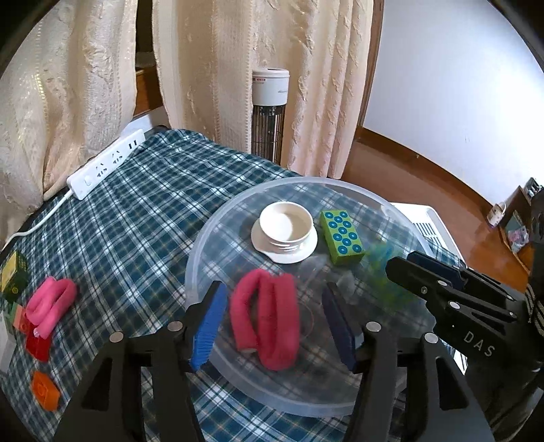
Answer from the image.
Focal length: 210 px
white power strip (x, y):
(105, 163)
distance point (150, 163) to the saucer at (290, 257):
28.3 centimeters
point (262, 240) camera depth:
19.2 centimeters
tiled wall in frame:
no
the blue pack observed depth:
blue pack not found
